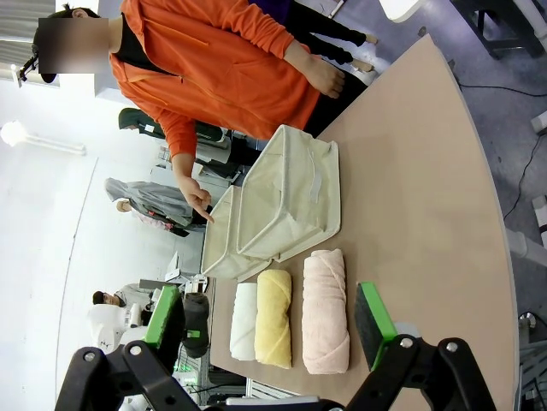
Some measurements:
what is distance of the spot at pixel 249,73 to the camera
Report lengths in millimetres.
696 mm
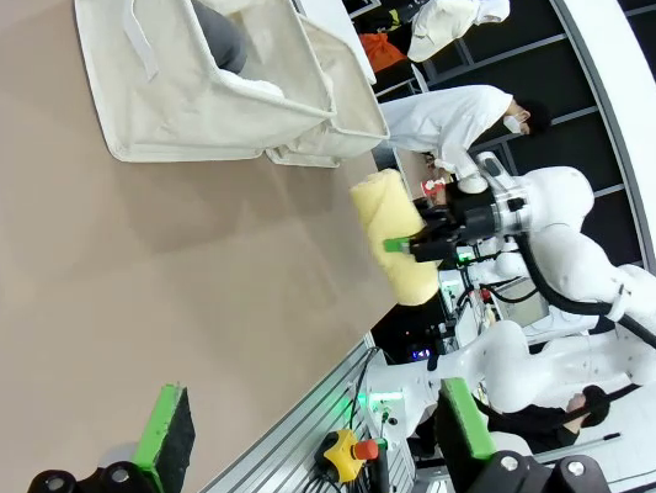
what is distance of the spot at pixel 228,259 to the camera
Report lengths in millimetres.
498 mm
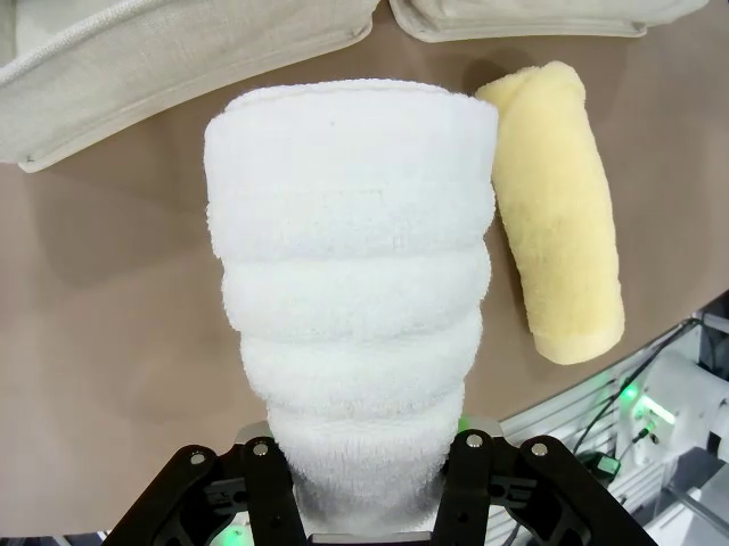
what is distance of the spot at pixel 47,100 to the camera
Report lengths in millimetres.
149 mm
